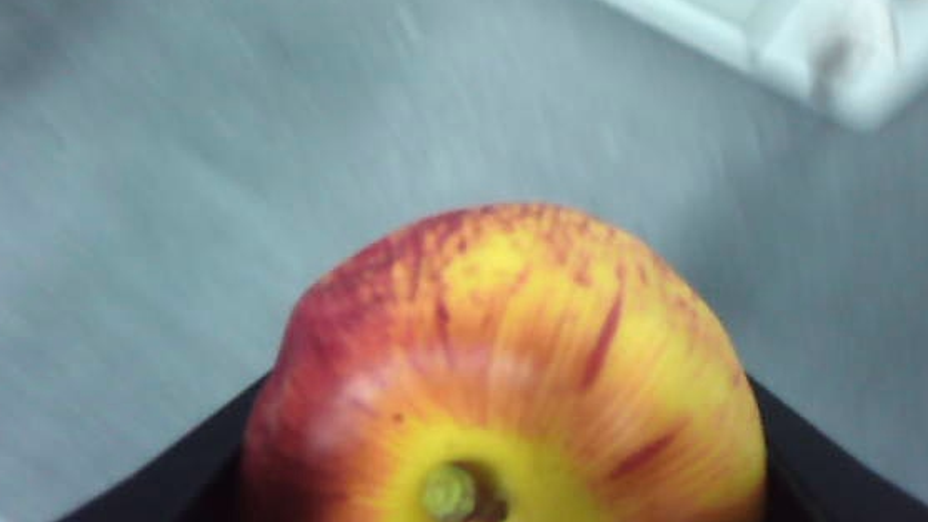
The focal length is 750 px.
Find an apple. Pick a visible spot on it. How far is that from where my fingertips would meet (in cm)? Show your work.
Where the fingertips would meet: at (499, 381), depth: about 12.3 cm
Apple: at (513, 421), depth: about 7.6 cm
Forward = object depth - fingertip depth = 7.6 - 12.3 = -4.7 cm
Right of the fingertips: about 0.1 cm
Down from the fingertips: about -0.7 cm
Distance = sqrt(forward^2 + right^2 + down^2) = sqrt((-4.7)^2 + 0.1^2 + (-0.7)^2) = 4.8 cm
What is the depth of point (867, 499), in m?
0.078
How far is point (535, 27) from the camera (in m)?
0.410
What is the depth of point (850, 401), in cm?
34.5
